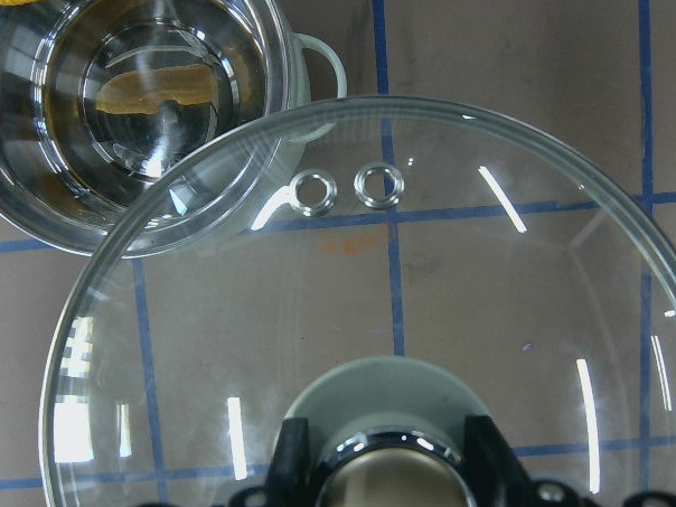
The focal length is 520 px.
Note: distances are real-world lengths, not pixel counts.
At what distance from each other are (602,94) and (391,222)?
223 millimetres

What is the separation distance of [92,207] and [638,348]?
0.460m

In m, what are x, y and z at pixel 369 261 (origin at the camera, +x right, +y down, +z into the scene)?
(0.028, 0.007, 0.458)

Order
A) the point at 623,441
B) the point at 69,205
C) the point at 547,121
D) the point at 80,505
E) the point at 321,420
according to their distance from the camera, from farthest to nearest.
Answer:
1. the point at 547,121
2. the point at 623,441
3. the point at 69,205
4. the point at 80,505
5. the point at 321,420

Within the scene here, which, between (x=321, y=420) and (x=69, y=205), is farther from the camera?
(x=69, y=205)

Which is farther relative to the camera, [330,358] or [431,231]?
[431,231]

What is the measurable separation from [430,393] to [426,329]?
33.3 cm

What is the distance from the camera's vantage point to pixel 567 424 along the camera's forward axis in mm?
464

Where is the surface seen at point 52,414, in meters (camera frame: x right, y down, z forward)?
(-0.113, 0.064, 0.206)

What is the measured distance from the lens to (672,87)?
1.491 feet

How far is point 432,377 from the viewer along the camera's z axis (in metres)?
0.153

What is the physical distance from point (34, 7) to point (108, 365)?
1.018 ft

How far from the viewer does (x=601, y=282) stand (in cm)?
42.4

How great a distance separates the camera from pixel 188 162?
208 millimetres

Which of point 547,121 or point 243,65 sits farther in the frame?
point 547,121

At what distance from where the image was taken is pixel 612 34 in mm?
451

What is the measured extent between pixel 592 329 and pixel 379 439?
36.9 cm

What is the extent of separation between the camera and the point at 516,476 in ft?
0.389

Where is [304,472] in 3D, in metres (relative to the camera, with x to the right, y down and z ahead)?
(-0.009, 0.058, 0.136)

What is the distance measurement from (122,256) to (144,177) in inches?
9.79

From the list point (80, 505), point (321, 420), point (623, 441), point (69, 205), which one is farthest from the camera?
point (623, 441)

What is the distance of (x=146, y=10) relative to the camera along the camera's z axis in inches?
16.55

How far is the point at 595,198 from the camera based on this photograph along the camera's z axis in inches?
7.93
